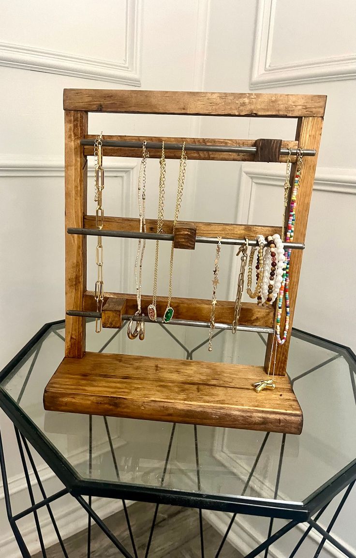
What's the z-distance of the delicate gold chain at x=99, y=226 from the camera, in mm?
743 mm, roughly.
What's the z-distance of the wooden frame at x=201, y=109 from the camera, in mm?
703 mm, roughly.
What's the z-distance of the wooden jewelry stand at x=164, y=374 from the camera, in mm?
778 mm, roughly.
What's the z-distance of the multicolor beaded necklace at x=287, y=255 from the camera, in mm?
702 mm, roughly.
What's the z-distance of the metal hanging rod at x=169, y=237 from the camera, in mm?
712 mm, roughly.
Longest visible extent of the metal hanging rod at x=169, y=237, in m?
Roughly 0.303 m at its longest.
